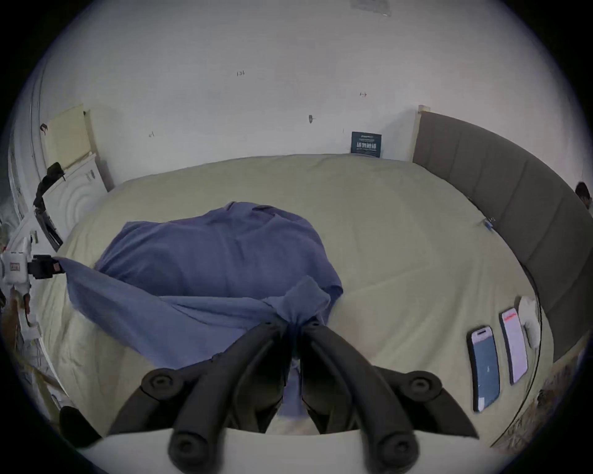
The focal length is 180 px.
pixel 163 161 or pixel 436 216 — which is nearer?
pixel 436 216

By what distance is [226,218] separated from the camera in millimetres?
342

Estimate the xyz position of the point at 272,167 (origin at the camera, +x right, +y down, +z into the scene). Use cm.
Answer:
(-9.7, -28.3, 66.9)

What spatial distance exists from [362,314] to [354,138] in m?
0.902

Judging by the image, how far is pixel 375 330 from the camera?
203 mm

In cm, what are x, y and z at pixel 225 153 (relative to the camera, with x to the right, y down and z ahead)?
(-39.3, -46.9, 85.5)

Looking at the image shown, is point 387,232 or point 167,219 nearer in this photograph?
point 387,232

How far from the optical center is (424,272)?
260 mm

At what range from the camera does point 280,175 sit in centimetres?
59.3

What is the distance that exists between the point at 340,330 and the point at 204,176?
75.2 cm

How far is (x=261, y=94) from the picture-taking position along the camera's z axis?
66.6 centimetres

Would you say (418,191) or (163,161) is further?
(163,161)

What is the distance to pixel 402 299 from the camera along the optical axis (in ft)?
0.756

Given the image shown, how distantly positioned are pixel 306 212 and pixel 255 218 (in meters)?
0.133

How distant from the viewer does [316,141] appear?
836 millimetres

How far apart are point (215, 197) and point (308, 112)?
0.636 meters

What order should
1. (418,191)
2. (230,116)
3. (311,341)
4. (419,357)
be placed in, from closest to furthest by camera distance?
(311,341)
(419,357)
(418,191)
(230,116)

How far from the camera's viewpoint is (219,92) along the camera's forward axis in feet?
2.071

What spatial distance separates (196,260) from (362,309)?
0.950 feet

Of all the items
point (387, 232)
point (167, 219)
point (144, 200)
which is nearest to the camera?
point (387, 232)

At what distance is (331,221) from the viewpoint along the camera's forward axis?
37.9 centimetres

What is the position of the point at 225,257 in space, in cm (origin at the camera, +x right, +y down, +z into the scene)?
(-12.4, 3.5, 28.9)

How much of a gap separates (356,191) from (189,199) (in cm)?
53.0
